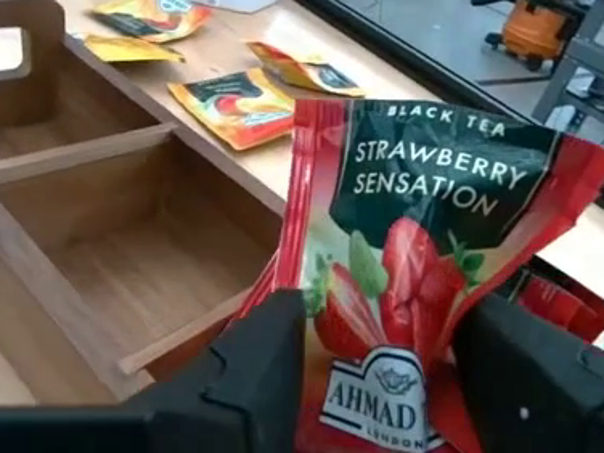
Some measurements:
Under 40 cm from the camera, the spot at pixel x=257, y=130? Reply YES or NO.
YES.
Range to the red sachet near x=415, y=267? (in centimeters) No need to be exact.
9 cm.
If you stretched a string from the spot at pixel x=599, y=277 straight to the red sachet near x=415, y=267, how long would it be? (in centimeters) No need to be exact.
23 cm.
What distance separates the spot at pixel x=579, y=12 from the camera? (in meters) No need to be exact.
3.14 m.
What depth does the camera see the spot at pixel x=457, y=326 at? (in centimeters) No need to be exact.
10 cm.
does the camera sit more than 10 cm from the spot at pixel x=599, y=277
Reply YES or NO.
YES.
